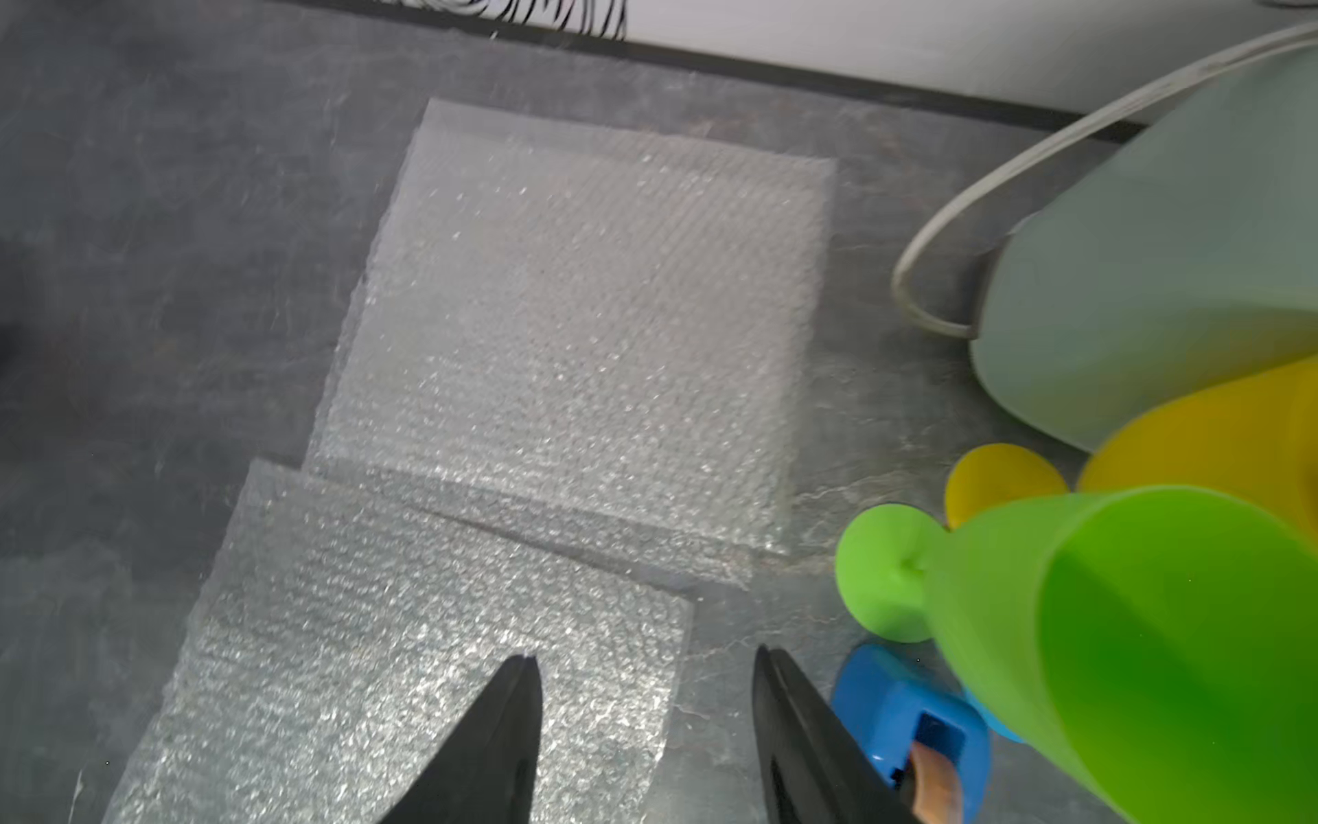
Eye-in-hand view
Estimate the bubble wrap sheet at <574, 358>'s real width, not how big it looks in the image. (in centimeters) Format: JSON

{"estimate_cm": 30.8}

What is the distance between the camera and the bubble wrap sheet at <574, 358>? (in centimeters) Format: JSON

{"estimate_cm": 30.7}

